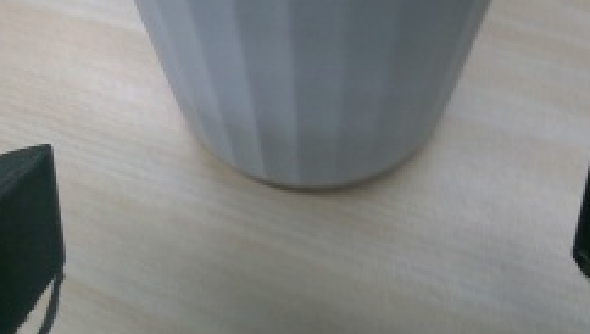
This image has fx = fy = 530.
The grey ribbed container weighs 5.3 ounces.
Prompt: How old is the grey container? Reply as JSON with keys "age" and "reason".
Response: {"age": null, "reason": "can't tell from the photo"}

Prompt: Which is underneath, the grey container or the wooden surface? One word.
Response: Surface

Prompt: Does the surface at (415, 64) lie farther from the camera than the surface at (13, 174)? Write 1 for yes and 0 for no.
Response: 1

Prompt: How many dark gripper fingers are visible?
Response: Two, at the edges.

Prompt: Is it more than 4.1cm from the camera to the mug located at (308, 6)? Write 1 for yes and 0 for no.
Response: 1

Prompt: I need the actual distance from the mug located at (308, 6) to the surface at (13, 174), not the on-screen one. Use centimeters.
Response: 5.1

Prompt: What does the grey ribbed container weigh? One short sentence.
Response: It weighs 5.3 ounces.

